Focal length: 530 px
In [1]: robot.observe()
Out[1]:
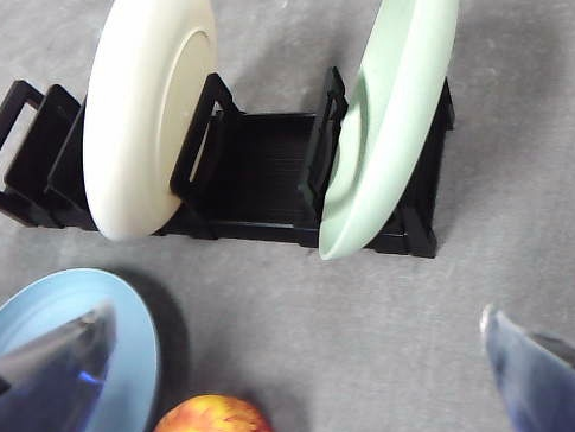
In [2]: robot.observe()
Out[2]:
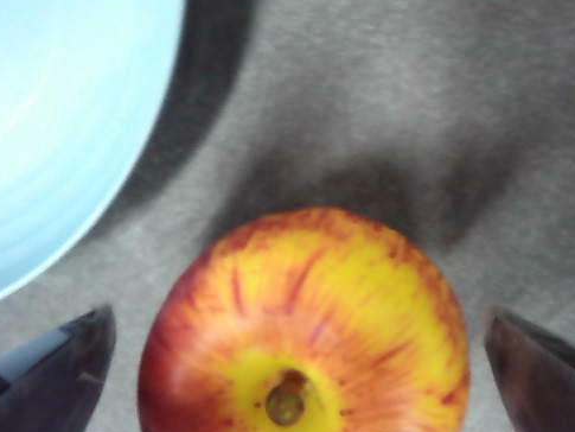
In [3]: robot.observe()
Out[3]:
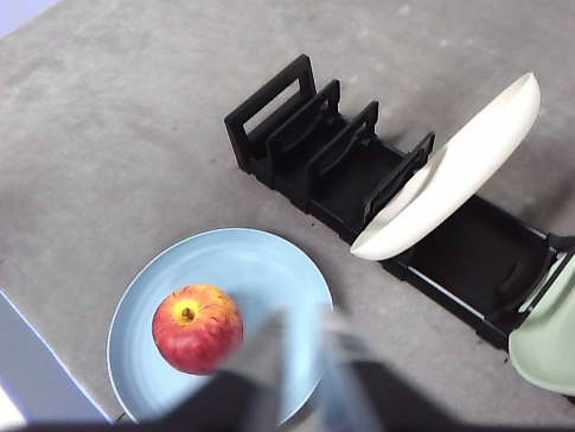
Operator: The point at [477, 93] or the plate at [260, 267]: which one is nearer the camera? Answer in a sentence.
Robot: The point at [477, 93] and the plate at [260, 267] differ in depth, and the closer of them is the plate at [260, 267].
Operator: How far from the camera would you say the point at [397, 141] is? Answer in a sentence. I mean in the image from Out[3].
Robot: From the lens, the point at [397, 141] is about 587 mm away.
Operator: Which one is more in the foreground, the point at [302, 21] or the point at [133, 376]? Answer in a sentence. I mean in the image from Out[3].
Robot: In the comparison between the point at [302, 21] and the point at [133, 376], the closer to the camera is the point at [133, 376].
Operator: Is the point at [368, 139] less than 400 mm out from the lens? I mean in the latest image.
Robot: nope
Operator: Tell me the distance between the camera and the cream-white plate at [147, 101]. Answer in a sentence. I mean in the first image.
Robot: The distance between the lens and the cream-white plate at [147, 101] is 311 mm.
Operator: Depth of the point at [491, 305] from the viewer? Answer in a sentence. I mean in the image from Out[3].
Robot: As far as I can tell, the point at [491, 305] is 466 mm from the camera.
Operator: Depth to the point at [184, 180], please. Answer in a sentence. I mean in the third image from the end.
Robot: The point at [184, 180] sits 392 mm from the camera.
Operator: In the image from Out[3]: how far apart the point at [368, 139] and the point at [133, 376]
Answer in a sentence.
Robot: Going straight from the point at [368, 139] to the point at [133, 376] covers 326 mm.
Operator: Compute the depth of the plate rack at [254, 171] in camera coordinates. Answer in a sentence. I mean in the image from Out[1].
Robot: Seen from the camera, the plate rack at [254, 171] lies at a depth of 456 mm.
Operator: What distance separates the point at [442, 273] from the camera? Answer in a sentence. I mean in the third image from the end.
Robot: The estimated depth of the point at [442, 273] from the camera is 357 mm.
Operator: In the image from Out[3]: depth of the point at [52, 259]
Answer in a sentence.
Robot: The camera sees the point at [52, 259] at a depth of 556 mm.
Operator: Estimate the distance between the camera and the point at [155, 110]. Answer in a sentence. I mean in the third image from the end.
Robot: The range from the camera to the point at [155, 110] is 322 mm.
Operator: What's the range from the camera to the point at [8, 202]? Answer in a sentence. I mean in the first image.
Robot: As far as I can tell, the point at [8, 202] is 506 mm from the camera.
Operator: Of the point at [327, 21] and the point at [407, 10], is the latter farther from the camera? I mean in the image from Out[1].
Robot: nope
